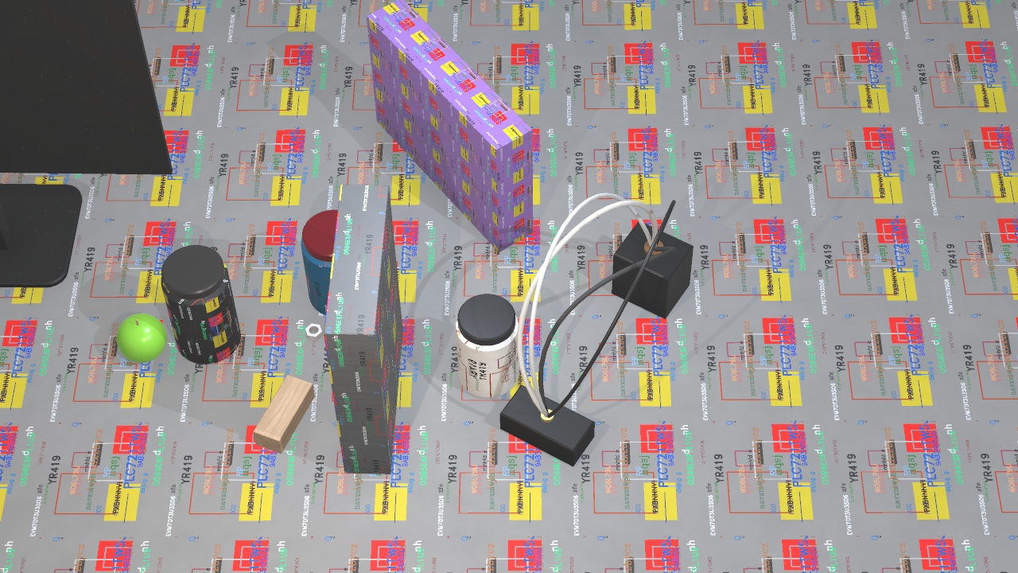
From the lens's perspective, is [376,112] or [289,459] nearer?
[289,459]

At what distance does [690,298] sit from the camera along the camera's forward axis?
2547 millimetres

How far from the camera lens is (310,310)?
8.343 feet

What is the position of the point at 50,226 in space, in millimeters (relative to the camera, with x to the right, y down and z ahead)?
(-609, -80, 2619)

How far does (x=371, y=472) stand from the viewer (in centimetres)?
239.1

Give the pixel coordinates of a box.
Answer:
(452, 124)

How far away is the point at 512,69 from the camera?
2.793 meters

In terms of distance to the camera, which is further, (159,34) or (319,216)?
(159,34)

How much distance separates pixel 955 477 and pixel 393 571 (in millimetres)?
686

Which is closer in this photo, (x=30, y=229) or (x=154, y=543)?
(x=154, y=543)

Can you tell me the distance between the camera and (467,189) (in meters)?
2.578

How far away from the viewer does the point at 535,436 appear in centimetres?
239.2

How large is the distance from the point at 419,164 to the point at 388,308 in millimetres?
412

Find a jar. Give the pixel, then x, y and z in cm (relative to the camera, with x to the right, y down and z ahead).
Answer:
(487, 345), at (-2.6, 7.1, 236.8)

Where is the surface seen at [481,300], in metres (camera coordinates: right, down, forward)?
(-0.033, 0.017, 2.392)

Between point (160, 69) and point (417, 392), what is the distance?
26.49 inches

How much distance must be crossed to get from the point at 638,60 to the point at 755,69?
0.543 ft

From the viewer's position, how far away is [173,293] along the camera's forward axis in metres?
2.383

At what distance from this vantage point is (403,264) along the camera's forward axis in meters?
2.586
